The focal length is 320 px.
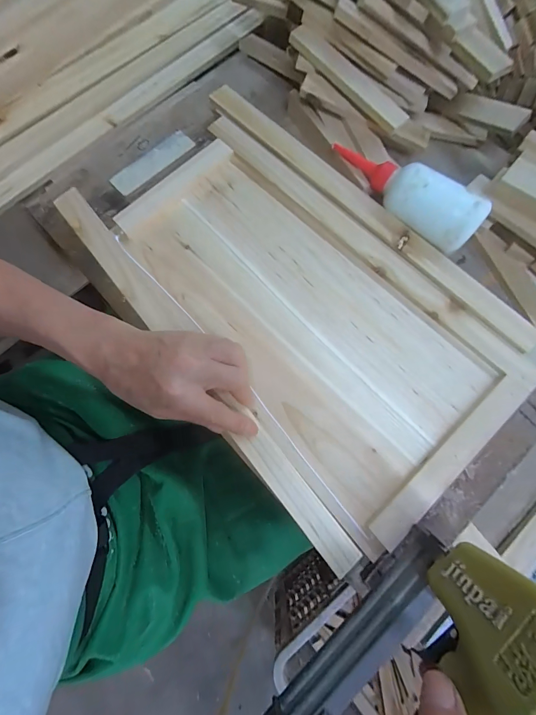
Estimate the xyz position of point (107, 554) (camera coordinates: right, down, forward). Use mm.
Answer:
(-158, 195, 320)

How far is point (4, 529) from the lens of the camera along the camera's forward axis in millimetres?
235

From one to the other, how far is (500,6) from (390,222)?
0.853 feet

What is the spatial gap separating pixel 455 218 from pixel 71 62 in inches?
19.18

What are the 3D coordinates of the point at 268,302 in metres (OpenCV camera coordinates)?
(0.000, -0.059, 0.348)

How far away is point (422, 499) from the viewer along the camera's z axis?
293 mm

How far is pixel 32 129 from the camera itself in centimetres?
38.8

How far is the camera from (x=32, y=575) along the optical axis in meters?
0.229

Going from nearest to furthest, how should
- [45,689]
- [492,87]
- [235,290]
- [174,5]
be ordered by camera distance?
[45,689] < [235,290] < [492,87] < [174,5]

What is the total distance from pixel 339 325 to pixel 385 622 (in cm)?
25.3

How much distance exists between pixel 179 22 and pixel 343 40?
0.792ft

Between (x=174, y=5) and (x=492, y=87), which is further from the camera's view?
(x=174, y=5)

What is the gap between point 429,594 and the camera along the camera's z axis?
0.777ft

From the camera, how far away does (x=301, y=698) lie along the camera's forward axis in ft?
0.805

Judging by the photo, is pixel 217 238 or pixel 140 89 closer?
pixel 217 238

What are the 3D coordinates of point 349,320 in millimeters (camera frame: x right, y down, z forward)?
(86, -39, 342)

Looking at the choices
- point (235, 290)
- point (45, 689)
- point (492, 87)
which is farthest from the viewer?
point (492, 87)

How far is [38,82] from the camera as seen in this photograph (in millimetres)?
387

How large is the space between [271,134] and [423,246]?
217 millimetres

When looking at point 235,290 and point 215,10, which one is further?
point 215,10

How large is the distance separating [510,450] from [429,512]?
9.9 cm

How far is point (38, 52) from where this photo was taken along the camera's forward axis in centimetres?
38.4

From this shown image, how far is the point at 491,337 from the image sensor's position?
33.0cm
